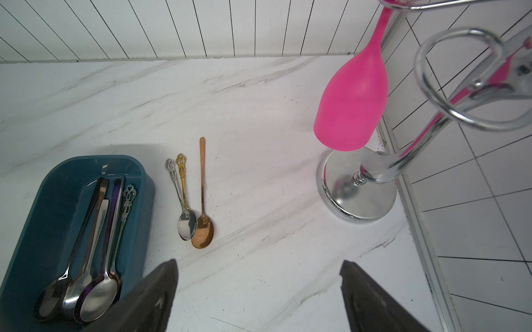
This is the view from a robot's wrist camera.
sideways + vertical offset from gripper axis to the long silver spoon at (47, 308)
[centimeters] 30.9 left / 20.6 down
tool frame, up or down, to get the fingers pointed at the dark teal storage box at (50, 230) down
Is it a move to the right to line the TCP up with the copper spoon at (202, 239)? no
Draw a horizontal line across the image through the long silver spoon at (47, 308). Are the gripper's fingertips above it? yes
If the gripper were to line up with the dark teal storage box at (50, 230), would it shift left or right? left
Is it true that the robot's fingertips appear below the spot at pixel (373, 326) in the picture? no
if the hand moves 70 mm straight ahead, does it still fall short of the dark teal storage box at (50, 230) yes
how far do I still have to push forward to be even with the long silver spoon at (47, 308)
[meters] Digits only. 0.090
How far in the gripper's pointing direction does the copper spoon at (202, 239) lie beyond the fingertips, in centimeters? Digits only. 16.3
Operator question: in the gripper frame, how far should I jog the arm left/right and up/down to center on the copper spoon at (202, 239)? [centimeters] 9.5 left / 15.2 down
